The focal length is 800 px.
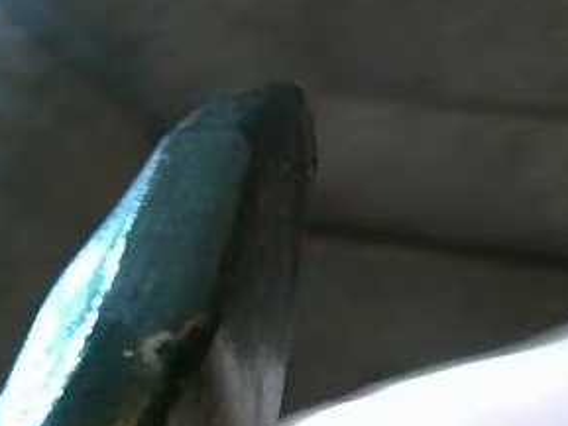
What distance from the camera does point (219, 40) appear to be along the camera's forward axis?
55.9 cm

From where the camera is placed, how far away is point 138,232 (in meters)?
0.065

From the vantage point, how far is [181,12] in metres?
0.556

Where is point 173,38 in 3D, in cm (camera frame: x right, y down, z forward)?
(-7.8, -12.7, 56.6)

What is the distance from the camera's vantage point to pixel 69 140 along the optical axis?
1.885 ft

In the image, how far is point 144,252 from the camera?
0.208 ft

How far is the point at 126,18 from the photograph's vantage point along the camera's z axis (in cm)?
57.0

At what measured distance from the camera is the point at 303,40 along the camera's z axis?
54.8 centimetres

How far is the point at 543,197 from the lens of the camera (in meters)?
0.556

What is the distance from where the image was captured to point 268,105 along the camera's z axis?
0.079 meters

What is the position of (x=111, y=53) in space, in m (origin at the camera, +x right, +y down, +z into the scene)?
(-0.126, -0.119, 0.591)

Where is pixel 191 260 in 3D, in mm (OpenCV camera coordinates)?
(-7, 3, 62)
